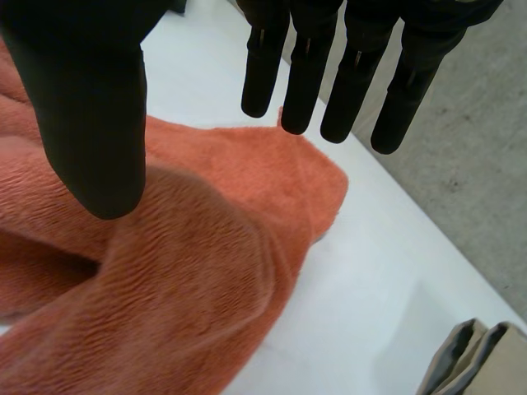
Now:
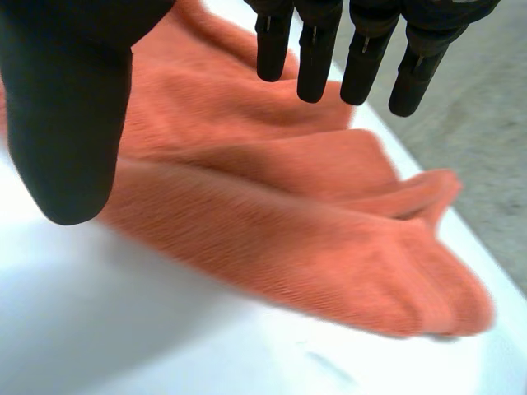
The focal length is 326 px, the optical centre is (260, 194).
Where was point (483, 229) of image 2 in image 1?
[432, 207]
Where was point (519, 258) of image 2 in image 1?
[463, 231]
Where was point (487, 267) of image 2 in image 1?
[433, 242]
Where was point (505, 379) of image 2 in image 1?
[421, 335]
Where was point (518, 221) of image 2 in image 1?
[459, 198]
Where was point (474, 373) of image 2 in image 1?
[390, 332]
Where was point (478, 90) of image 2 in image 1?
hidden
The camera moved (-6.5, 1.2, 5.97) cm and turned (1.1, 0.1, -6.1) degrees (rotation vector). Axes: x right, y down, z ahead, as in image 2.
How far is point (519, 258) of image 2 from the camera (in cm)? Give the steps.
Match in image 1: (463, 231)
Lens distortion: small
Corrected for the turn = (463, 231) rotated by (-1.1, -0.1, 6.1) degrees = (457, 259)
Shift in x = 457 − 519 = -62 px
Pixels from centre = 457 − 260 = 197 px
Depth = (focal length × move right − pixels from centre × move ahead) ÷ shift = (326 × (-6.5) − 197 × 5.97) ÷ (-62) = (-2119 − 1176.09) ÷ (-62) = -3295.09 ÷ (-62) = 53.1 cm
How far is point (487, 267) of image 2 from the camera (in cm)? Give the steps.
Match in image 1: (433, 242)
Lens distortion: small
Corrected for the turn = (433, 242) rotated by (-1.1, -0.1, 6.1) degrees = (426, 267)
Shift in x = 426 − 487 = -61 px
Pixels from centre = 426 − 260 = 166 px
Depth = (focal length × move right − pixels from centre × move ahead) ÷ shift = (326 × (-6.5) − 166 × 5.97) ÷ (-61) = (-2119 − 991.02) ÷ (-61) = -3110.02 ÷ (-61) = 51.0 cm
